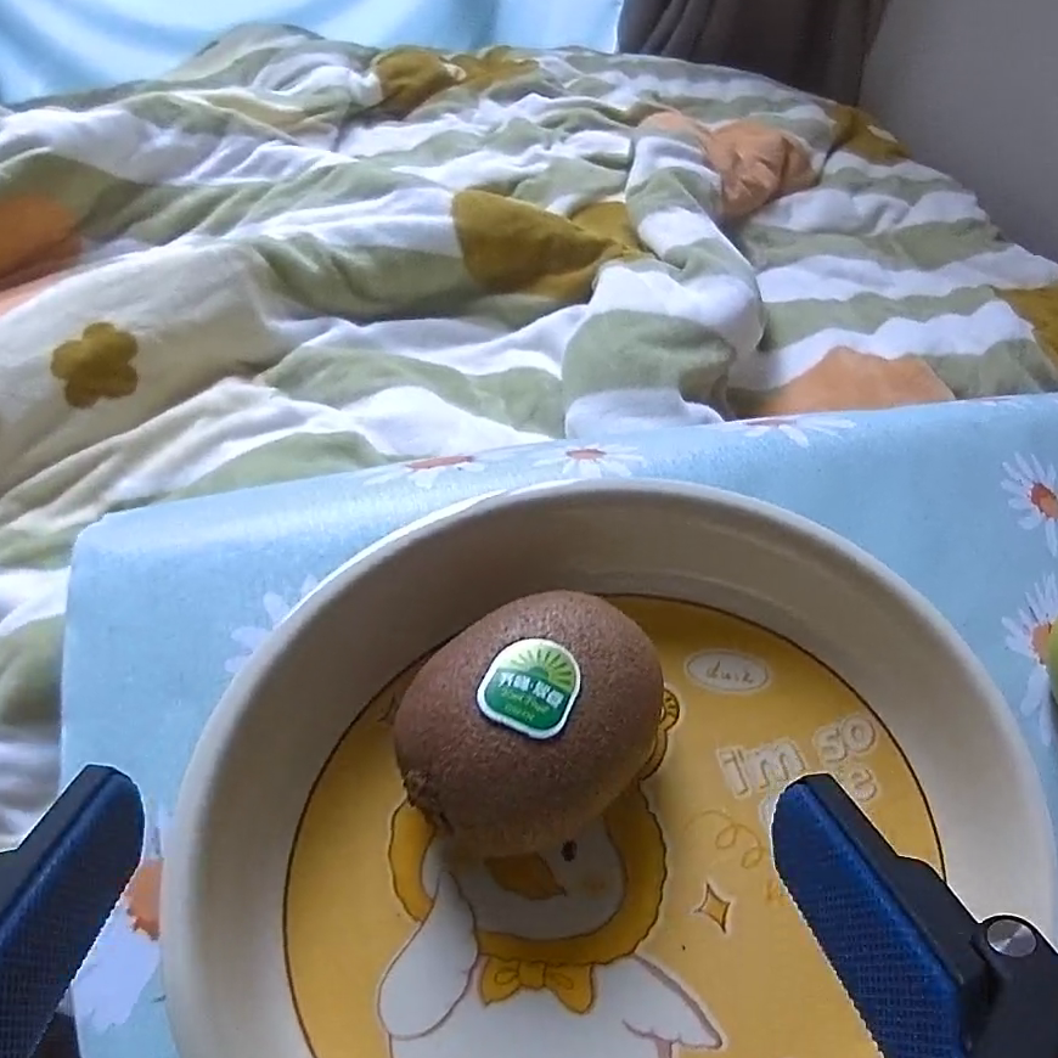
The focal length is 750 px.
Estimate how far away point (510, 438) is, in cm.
46.3
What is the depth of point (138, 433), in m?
0.48
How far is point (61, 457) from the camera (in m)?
0.47
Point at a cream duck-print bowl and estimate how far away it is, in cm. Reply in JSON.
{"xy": [1003, 766], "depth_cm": 14.6}
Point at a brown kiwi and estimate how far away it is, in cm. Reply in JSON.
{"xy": [529, 732], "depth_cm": 13.9}
